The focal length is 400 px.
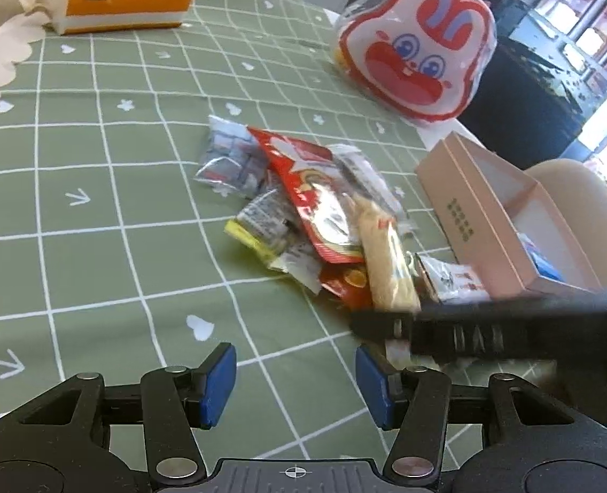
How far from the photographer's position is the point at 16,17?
0.892 feet

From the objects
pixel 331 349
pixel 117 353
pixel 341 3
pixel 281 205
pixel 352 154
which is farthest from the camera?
pixel 341 3

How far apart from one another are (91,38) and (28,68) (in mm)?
86

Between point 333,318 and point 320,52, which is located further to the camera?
point 320,52

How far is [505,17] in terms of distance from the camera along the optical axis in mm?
1923

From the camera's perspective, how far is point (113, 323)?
17.9cm

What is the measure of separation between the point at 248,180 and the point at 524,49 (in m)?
2.39

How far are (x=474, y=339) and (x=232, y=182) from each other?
20.2 cm

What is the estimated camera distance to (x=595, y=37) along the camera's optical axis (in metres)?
2.31

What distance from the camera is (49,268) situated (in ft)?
0.58

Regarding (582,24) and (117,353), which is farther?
(582,24)

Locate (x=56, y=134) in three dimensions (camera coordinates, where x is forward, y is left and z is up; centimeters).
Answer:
(23.1, 17.0, 7.8)

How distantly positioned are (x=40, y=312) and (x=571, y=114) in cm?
228.0

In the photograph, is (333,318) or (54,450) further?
(333,318)

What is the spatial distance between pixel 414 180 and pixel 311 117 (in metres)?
0.13

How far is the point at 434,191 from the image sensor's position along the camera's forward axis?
1.366 feet

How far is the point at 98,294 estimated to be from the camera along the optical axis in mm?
184

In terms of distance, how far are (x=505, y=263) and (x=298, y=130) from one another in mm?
229

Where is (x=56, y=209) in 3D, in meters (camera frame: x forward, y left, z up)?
(0.199, 0.142, 0.022)

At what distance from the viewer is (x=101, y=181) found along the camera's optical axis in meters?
0.23

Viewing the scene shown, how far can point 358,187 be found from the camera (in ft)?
1.16

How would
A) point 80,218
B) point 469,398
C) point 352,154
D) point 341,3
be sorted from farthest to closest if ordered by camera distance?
point 341,3 > point 352,154 > point 80,218 > point 469,398

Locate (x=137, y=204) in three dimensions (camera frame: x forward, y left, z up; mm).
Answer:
(230, 102, 26)
